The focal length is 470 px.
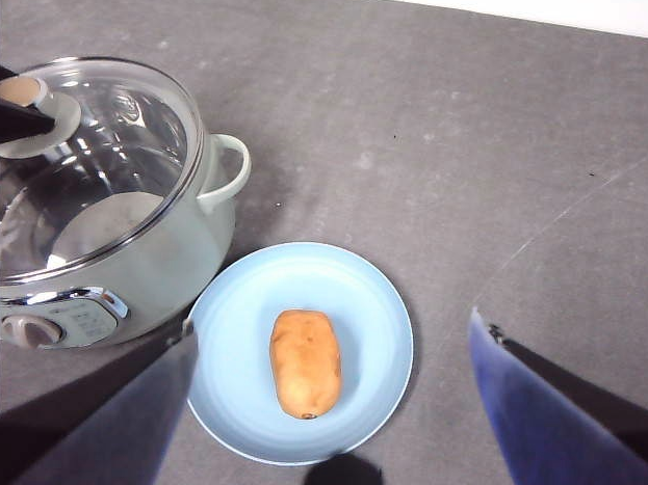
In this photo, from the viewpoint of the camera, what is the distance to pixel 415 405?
394mm

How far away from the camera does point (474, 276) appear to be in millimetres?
456

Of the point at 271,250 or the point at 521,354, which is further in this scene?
the point at 271,250

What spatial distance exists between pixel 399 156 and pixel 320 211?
120 millimetres

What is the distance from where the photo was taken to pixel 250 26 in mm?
702

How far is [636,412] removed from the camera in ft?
0.276

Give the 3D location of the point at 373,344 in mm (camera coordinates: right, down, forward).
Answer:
(45, 92, 420)

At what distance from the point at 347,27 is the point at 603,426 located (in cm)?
70.5

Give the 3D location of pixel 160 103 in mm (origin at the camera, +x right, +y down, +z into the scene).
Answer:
(-151, -130, 442)

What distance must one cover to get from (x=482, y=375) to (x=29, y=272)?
1.049 ft

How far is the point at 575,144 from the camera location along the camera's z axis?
0.542 meters

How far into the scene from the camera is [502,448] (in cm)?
11.3

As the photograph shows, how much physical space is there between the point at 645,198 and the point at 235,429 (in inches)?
18.65

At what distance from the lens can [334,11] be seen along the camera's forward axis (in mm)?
715

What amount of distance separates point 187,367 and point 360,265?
0.333 m

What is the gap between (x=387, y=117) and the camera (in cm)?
58.3

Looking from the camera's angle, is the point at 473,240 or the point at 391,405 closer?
the point at 391,405

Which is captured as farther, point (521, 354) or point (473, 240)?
point (473, 240)

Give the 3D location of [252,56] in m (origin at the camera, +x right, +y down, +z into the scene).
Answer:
(-0.100, -0.261, 0.662)

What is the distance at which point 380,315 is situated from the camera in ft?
1.414

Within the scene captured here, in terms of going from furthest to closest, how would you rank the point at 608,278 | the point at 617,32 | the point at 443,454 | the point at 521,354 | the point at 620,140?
the point at 617,32 → the point at 620,140 → the point at 608,278 → the point at 443,454 → the point at 521,354

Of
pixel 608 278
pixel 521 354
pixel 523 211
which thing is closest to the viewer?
pixel 521 354

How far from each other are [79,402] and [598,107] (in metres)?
0.651
